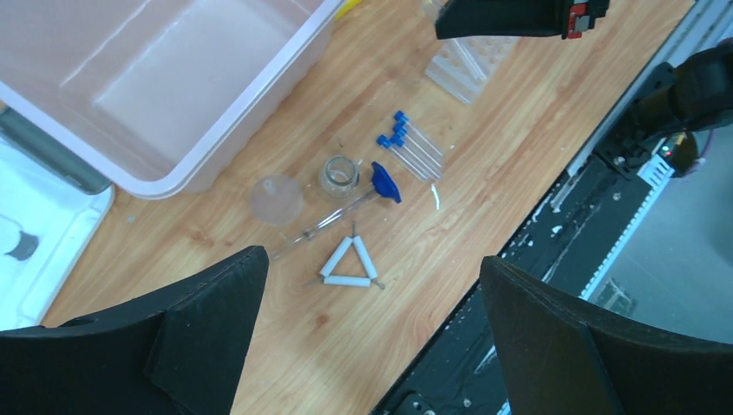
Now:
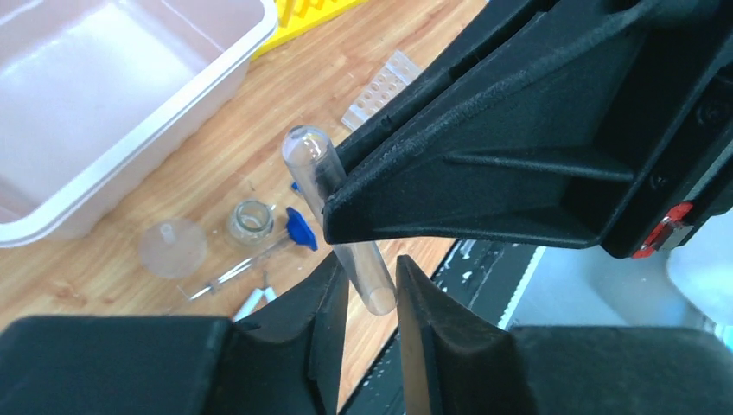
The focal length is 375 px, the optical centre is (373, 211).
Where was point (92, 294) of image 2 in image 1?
[217, 237]
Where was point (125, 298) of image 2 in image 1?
[241, 241]
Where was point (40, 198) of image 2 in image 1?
[175, 159]
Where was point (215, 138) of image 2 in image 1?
[307, 99]
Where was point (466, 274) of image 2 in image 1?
[555, 228]
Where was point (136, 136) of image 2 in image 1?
[239, 104]
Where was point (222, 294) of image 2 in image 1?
[317, 240]
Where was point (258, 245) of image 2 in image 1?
[347, 198]
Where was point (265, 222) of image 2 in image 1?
[352, 176]
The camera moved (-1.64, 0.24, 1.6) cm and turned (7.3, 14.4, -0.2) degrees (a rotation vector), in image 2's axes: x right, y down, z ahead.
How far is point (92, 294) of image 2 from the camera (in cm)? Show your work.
Same point in image 1: (217, 237)
Lens distortion: small
Without the rotation = (217, 237) rotated by (-7.3, -14.4, 0.2) degrees = (86, 293)
Disparity in x = 86 - 92 = -6 px, too small to triangulate
Estimated depth ≈ 35.1 cm
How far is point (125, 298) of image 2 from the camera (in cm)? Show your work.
Same point in image 1: (241, 241)
Lens distortion: small
Without the rotation = (241, 241) rotated by (-7.3, -14.4, 0.2) degrees = (117, 297)
Disparity in x = 117 - 125 = -8 px, too small to triangulate
Estimated depth ≈ 36.1 cm
